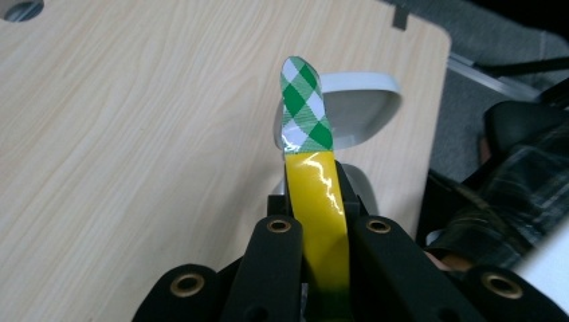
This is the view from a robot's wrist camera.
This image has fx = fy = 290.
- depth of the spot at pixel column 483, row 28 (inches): 55.5
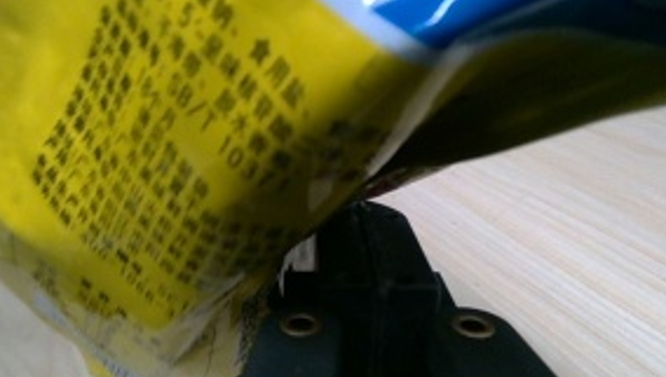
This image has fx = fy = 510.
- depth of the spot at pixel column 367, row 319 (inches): 3.1
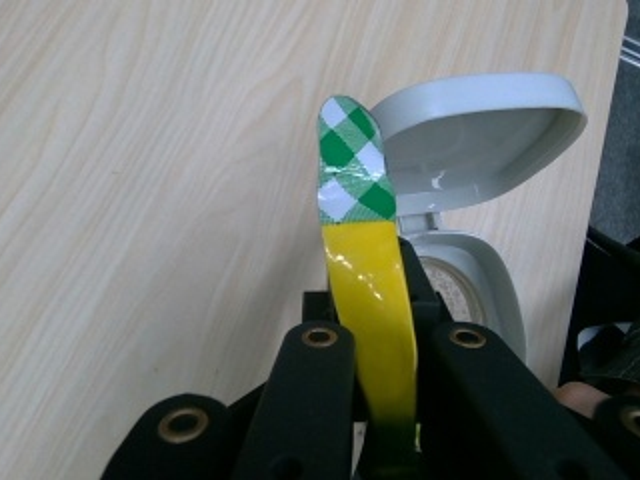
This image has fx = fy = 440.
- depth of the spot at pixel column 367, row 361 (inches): 3.1
